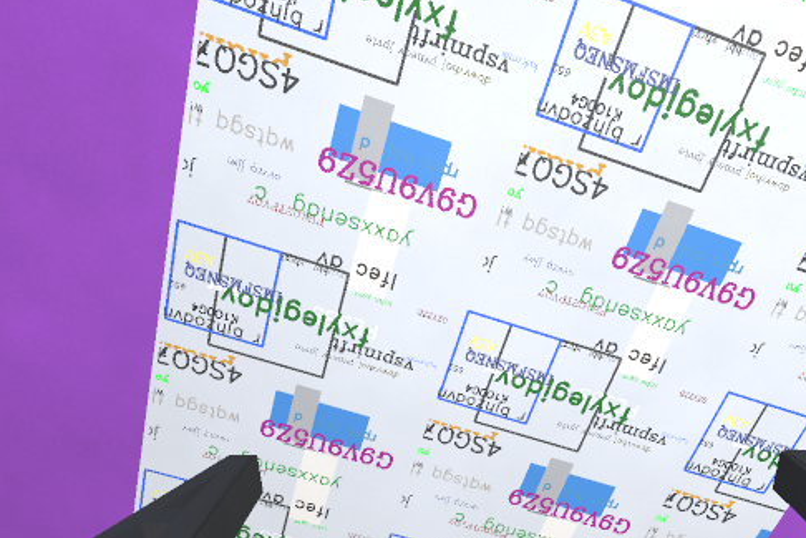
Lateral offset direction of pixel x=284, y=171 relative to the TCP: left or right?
left
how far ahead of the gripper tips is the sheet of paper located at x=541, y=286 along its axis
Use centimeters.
6 centimeters
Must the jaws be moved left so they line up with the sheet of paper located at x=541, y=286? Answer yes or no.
no
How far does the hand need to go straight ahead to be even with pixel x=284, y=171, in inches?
2 inches
